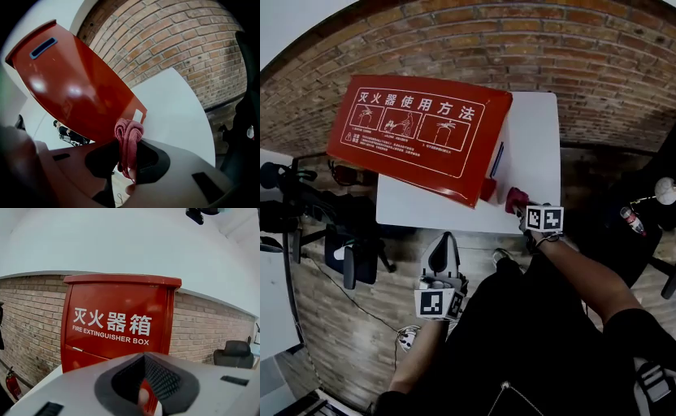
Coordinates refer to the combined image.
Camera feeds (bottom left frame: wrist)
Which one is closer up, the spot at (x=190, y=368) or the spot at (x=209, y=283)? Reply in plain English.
The spot at (x=190, y=368) is in front.
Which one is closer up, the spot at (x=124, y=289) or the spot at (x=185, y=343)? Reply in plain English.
The spot at (x=124, y=289) is in front.
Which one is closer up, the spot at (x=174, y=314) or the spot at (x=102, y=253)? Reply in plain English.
The spot at (x=102, y=253) is in front.
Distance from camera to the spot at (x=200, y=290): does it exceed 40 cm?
yes
